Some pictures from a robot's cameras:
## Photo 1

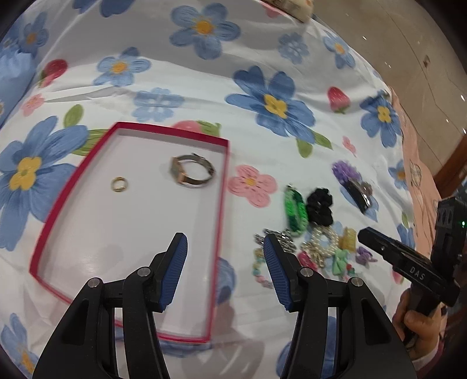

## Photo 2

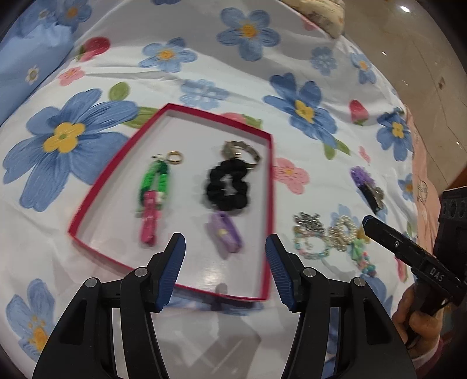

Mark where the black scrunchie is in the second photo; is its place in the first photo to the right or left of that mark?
right

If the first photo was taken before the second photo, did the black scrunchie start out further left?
no

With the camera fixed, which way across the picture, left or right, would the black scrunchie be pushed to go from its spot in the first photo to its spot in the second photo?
left

